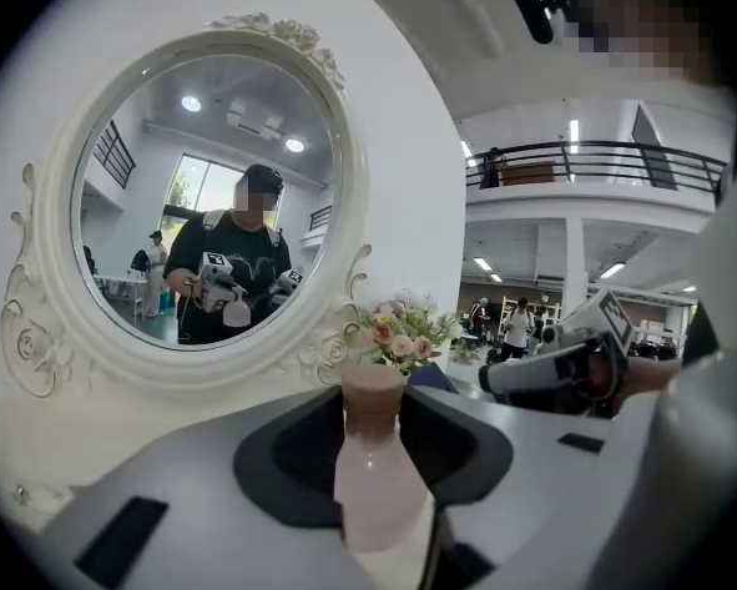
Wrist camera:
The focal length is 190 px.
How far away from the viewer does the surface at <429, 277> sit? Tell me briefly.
66.1 cm, roughly.
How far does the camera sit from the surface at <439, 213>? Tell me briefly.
It's about 68.5 cm away.
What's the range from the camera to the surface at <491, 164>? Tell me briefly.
255.1 cm or so.
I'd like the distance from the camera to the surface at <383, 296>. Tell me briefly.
46.3 cm.
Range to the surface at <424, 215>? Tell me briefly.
58.9 cm from the camera.
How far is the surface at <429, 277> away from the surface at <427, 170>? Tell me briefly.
38.9 cm
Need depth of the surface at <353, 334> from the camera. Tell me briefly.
It's 40.1 cm away.
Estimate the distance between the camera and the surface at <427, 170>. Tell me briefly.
I'd estimate 58.6 cm.
